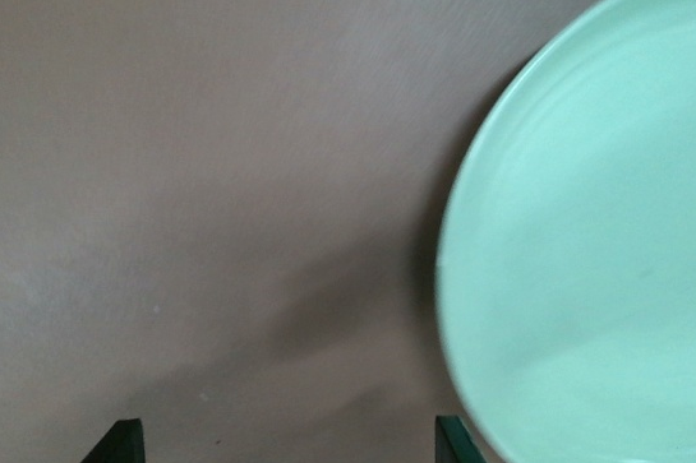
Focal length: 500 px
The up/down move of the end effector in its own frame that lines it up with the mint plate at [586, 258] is 2 in up.
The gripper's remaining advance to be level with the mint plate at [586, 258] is 1 in.
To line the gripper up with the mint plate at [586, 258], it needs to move 4 in right.
